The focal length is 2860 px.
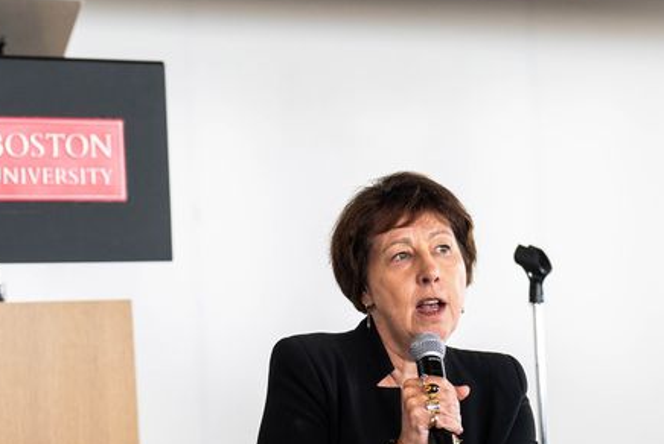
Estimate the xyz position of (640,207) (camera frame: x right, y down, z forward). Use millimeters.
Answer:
(1189, -56, 11030)

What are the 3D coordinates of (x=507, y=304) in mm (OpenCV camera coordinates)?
(642, 303, 10444)

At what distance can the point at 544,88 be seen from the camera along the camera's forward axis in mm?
10806

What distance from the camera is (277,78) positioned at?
990 cm

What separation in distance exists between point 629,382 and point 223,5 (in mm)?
2316

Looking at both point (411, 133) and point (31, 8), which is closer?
point (31, 8)

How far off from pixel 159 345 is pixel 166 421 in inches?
9.9

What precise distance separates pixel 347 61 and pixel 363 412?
19.0 feet

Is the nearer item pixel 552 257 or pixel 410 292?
pixel 410 292

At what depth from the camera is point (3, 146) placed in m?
5.18

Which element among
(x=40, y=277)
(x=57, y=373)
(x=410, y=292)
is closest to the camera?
(x=410, y=292)

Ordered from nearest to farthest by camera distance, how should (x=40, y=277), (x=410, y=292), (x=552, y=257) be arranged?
(x=410, y=292), (x=40, y=277), (x=552, y=257)

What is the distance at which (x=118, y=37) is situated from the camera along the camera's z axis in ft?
30.7

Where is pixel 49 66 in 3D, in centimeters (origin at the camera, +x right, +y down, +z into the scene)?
(-52, -29, 527)

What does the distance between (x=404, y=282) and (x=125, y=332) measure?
44.4 inches

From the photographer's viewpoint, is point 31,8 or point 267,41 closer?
point 31,8

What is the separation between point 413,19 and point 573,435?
167 cm

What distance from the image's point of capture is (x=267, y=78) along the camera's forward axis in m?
9.87

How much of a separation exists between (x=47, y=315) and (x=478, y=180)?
5.31 m

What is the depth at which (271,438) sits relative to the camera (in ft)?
14.4

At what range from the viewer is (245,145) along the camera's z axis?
9763 millimetres

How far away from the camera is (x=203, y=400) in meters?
9.48

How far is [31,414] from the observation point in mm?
5235
